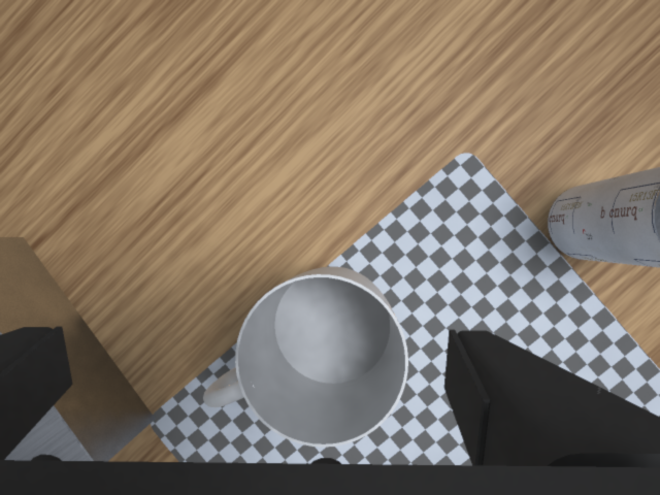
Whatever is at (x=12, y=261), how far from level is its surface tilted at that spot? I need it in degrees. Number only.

90

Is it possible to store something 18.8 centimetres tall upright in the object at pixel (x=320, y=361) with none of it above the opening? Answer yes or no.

no

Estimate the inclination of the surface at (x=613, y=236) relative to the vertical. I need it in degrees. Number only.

0

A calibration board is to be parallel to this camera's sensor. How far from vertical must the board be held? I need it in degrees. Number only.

86

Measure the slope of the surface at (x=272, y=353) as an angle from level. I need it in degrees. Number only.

88

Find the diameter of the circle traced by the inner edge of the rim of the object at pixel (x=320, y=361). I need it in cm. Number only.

8.9

